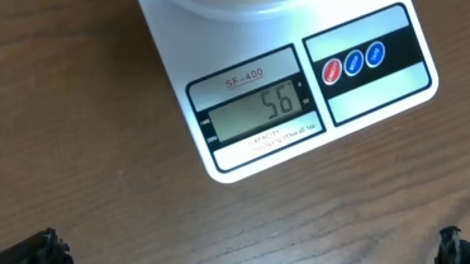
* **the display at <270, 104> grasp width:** 1.9 cm
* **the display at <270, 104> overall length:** 5.3 cm
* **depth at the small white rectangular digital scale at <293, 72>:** 24.5 cm
